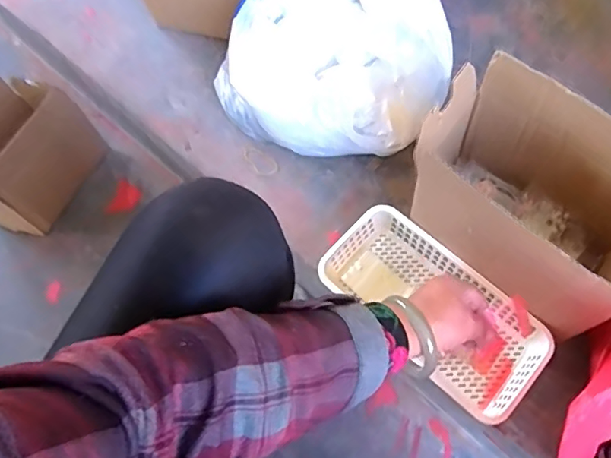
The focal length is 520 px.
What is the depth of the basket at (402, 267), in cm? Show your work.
Edges: (345, 232), (529, 388)
True size ≈ 28.9 cm
Size in the image = sqrt((529 - 345)^2 + (388 - 232)^2) = 241 px
Distance from the camera = focal length * true size / size in the image = 520 * 28.9 / 241 = 62.4 cm
